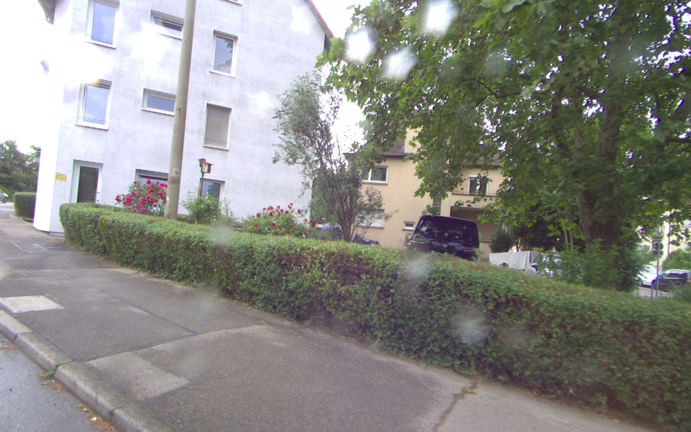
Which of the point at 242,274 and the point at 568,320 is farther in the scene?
the point at 242,274

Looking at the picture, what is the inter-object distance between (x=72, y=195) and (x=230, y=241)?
1023cm

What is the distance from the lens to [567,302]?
3.36 m

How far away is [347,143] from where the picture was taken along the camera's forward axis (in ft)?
27.1

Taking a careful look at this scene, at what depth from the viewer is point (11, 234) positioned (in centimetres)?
1184

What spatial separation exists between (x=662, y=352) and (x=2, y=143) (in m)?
85.0

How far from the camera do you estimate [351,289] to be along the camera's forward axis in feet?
14.8

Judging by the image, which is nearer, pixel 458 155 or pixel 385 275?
pixel 385 275

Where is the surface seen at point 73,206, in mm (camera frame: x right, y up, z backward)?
(-7606, 262, -10802)

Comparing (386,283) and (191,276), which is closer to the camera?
(386,283)

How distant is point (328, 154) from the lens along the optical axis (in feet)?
26.1

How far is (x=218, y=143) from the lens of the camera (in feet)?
49.1

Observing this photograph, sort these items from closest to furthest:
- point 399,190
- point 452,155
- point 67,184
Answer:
point 452,155 → point 67,184 → point 399,190

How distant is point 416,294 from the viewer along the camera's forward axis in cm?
404

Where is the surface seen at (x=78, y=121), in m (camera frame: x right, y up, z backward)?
(-9.00, 3.06, -13.15)

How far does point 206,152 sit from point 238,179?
1.44 metres

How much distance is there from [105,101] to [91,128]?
3.99 feet

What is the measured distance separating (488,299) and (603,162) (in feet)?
17.3

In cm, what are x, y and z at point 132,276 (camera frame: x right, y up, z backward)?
(-395, -108, -713)

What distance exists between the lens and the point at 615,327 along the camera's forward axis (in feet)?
10.5

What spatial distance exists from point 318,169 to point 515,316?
458 cm

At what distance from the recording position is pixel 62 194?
12726 millimetres

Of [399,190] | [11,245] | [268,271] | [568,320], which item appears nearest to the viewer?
[568,320]
